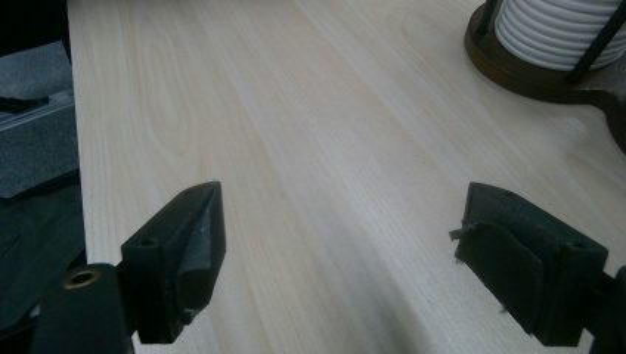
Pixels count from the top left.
What's the depth of the cup holder at pixel x=517, y=70 in this frame, in inches? Answer in a sentence.
From the viewpoint of this photo, the cup holder at pixel x=517, y=70 is 7.7 in away.
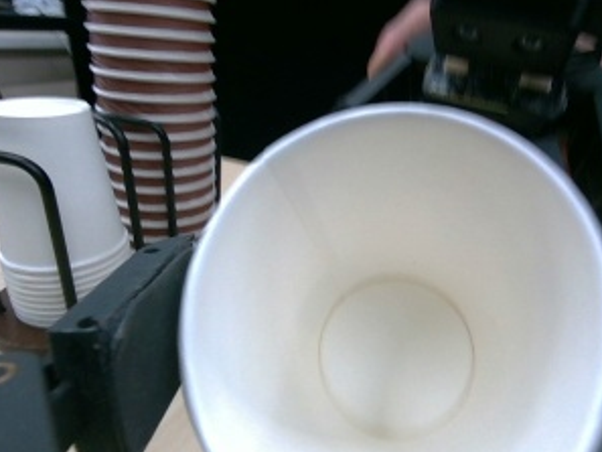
What's the depth of the spot at x=165, y=260 in this frame, in inches? Answer in a sentence.
From the viewpoint of this photo, the spot at x=165, y=260 is 3.5 in away.
